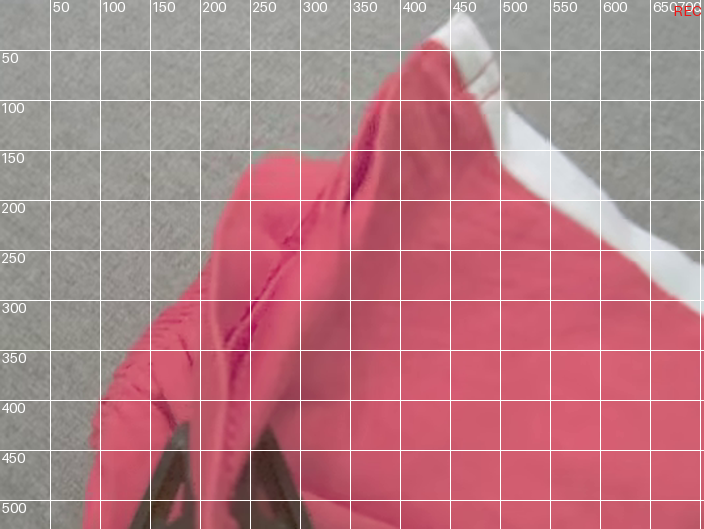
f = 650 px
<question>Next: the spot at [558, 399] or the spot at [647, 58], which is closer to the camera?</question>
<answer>In the comparison between the spot at [558, 399] and the spot at [647, 58], the closer to the camera is the spot at [558, 399].</answer>
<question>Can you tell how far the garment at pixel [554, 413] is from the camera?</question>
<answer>The z-distance from the camera to the garment at pixel [554, 413] is 16.0 centimetres.</answer>
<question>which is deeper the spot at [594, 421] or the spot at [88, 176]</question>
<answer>Seen from the camera, of the spot at [594, 421] and the spot at [88, 176] the further one is the spot at [88, 176].</answer>
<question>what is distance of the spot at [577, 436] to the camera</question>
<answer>In camera coordinates, the spot at [577, 436] has a depth of 15.7 centimetres.</answer>
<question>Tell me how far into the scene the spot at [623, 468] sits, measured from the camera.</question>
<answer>The camera sees the spot at [623, 468] at a depth of 15.3 centimetres.</answer>
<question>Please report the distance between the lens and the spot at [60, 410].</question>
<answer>Measured from the camera, the spot at [60, 410] is 15.9 centimetres away.</answer>
